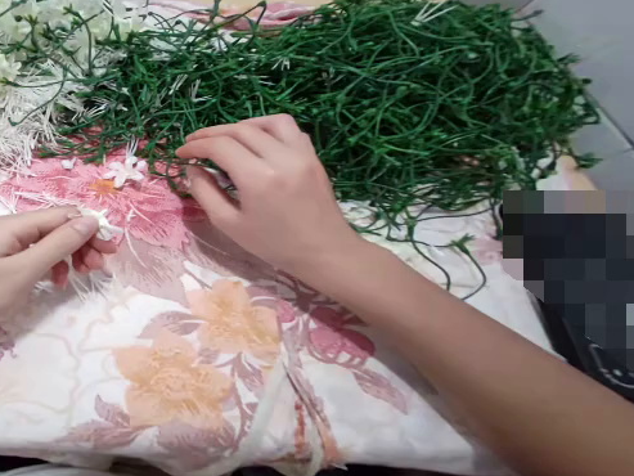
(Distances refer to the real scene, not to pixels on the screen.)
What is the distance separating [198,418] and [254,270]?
12.2 centimetres

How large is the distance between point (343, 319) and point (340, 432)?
3.22 inches

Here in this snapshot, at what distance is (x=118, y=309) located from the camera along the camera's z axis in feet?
0.771

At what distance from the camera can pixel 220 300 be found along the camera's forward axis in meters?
0.270

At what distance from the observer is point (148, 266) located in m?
0.258

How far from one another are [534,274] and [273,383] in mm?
226

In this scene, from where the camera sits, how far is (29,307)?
20.6cm

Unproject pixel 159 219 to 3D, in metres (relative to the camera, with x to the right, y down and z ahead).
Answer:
(-0.095, -0.017, 0.280)

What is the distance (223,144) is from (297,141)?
0.040 metres

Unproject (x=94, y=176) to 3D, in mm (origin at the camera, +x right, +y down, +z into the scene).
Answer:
(-143, -60, 271)

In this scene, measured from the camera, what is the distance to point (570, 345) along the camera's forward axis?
1.316 feet

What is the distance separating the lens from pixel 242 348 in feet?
0.856

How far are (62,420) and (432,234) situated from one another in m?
0.301

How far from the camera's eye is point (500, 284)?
0.378 meters

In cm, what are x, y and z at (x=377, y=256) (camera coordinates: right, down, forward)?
(2.8, 1.3, 26.7)

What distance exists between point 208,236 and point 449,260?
16.0 centimetres

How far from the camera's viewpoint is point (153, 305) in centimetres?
24.6

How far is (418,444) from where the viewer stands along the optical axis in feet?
0.965
